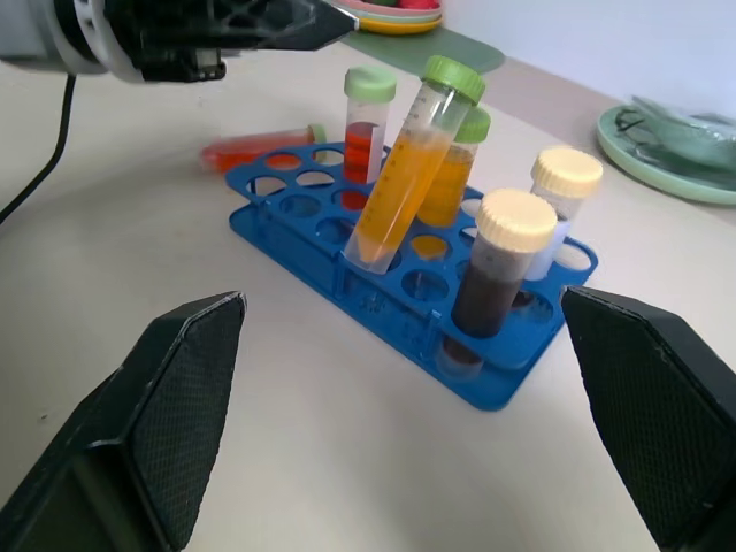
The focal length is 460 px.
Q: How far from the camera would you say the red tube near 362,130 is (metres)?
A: 0.308 m
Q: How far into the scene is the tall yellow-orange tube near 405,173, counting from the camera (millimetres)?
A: 242 mm
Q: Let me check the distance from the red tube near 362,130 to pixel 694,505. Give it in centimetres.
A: 28.2 cm
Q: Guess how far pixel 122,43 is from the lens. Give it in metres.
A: 0.225 m
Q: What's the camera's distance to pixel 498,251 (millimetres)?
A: 201 mm
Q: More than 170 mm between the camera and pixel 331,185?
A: yes
